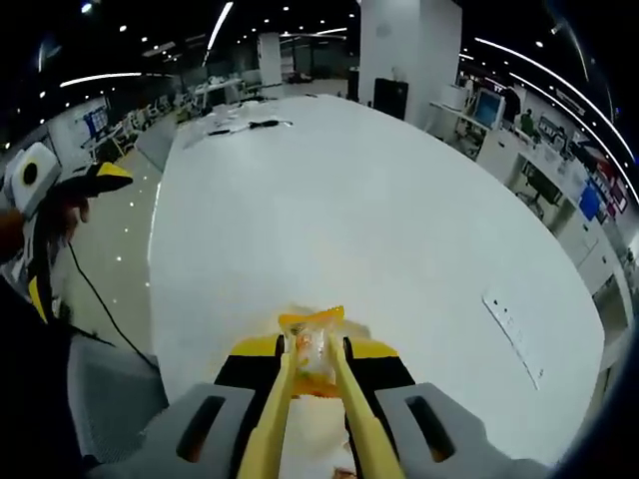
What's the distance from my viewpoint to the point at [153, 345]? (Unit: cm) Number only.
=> 26.0
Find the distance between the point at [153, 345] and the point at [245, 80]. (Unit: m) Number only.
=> 6.279
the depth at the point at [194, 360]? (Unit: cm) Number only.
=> 25.5
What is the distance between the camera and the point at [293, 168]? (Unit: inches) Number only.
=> 23.2
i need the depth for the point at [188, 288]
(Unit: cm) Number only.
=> 33.8
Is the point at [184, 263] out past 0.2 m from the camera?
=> Yes
